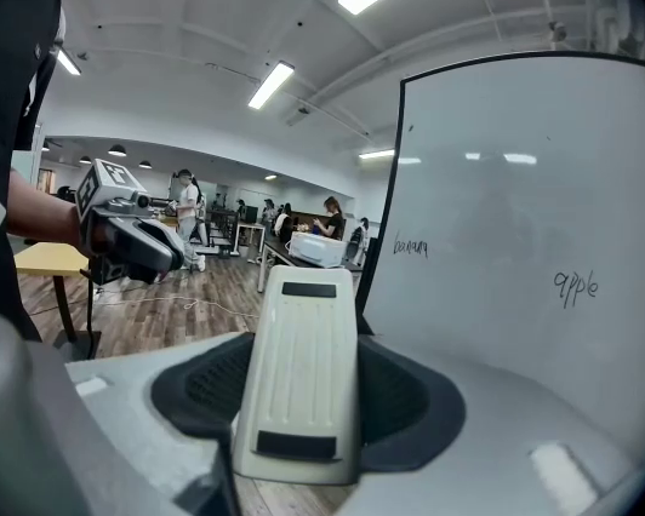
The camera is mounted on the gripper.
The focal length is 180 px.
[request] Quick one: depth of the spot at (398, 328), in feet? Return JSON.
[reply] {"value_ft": 1.8}
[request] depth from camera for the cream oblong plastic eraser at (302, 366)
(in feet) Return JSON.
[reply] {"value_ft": 0.3}
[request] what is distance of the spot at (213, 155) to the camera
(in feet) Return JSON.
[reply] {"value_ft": 10.6}
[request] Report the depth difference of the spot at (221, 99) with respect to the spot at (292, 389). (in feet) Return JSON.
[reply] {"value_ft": 8.8}
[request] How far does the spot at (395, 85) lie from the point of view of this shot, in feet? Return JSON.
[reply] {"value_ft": 7.4}
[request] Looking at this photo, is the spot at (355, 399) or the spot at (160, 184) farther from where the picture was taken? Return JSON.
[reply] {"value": "spot at (160, 184)"}
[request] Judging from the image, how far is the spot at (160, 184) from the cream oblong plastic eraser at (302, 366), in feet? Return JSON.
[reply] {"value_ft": 18.9}
